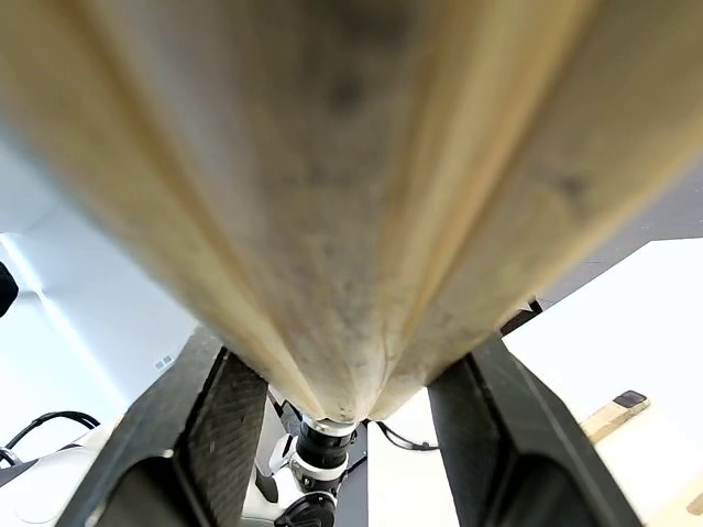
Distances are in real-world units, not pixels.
dist the spot at pixel x=590, y=357 to the spot at pixel x=661, y=329:
10.2cm.
Euclidean distance the spot at pixel x=633, y=349 to the spot at pixel x=660, y=319:
7.6cm.
depth of the spot at pixel x=580, y=297:
75.4cm.
measured depth of the spot at pixel x=590, y=357:
54.4cm.
the spot at pixel x=633, y=349 depth (from camera):
50.1cm.
